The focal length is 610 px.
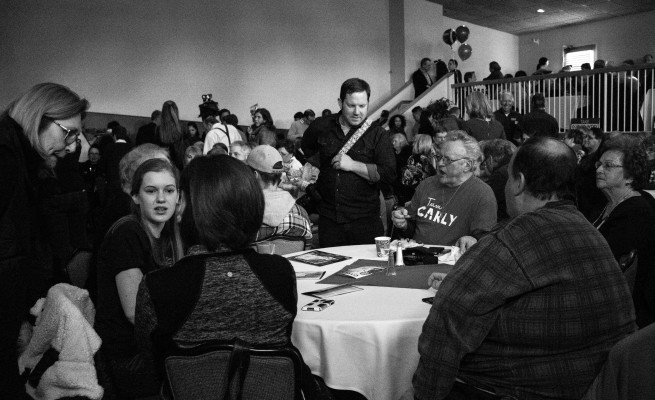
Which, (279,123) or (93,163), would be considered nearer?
(93,163)

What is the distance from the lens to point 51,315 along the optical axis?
2086 mm

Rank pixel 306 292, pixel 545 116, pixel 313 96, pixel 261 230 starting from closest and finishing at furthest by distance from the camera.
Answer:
pixel 306 292 → pixel 261 230 → pixel 545 116 → pixel 313 96

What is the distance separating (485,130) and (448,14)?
34.9 ft

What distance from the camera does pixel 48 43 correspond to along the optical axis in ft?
30.3

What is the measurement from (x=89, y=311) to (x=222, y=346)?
96 cm

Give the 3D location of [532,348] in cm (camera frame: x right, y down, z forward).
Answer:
(55, 40, 162)

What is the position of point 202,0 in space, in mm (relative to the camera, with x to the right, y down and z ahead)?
(-2271, -3625, 11016)

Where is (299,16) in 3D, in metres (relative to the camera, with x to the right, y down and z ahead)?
(-0.58, -3.81, 12.60)

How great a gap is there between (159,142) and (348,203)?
128 inches

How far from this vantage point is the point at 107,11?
9828 mm

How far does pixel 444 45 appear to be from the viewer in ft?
50.1

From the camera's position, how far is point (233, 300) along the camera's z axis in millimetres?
1565

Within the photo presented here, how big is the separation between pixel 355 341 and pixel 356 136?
72.7 inches

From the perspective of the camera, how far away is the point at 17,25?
8898 mm

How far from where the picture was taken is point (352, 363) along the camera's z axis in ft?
6.69

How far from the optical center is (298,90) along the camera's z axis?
12.8 metres

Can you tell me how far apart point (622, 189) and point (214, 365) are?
250 cm

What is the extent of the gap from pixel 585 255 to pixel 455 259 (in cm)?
120

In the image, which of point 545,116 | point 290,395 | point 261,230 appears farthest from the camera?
point 545,116

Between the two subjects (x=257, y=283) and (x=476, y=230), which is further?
(x=476, y=230)

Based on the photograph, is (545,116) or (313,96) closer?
(545,116)

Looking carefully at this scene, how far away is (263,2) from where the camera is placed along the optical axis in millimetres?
11938
